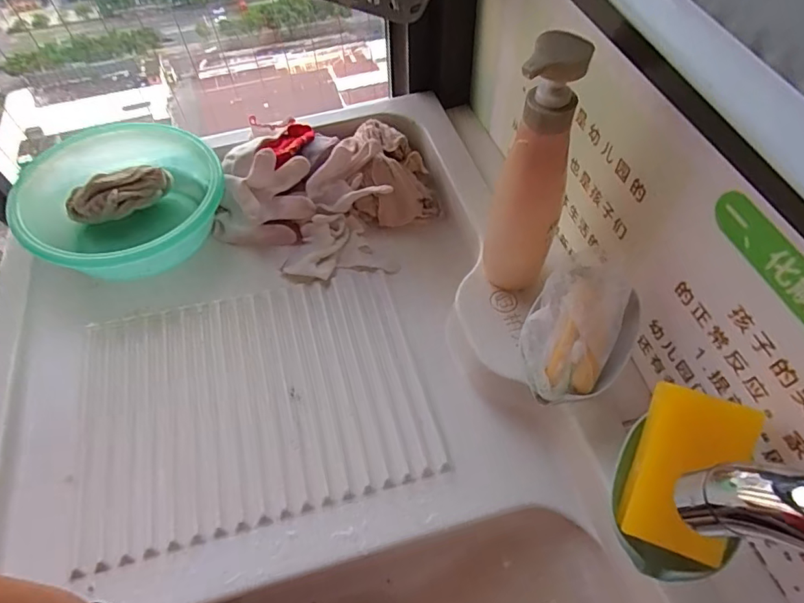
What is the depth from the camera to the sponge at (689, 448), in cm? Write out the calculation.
Edge pixels: (712, 395), (665, 549)
True size across the line of sight: about 10.9 cm
Size in pixels = sqrt((712 - 665)^2 + (549 - 395)^2) = 161 px
Focal length: about 500 px
Distance from the camera = focal length * true size / size in pixels = 500 * 10.9 / 161 = 33.9 cm
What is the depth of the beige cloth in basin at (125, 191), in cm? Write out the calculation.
Edge pixels: (65, 206), (172, 183)
True size across the line of sight: about 13.5 cm
Size in pixels = sqrt((172 - 65)^2 + (206 - 183)^2) = 109 px
Distance from the camera = focal length * true size / size in pixels = 500 * 13.5 / 109 = 61.9 cm
